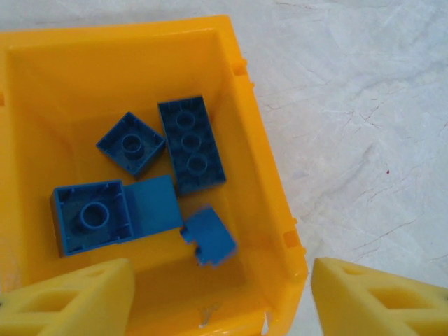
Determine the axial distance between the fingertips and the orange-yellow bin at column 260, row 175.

5.0 cm

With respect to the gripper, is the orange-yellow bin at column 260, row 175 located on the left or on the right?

right

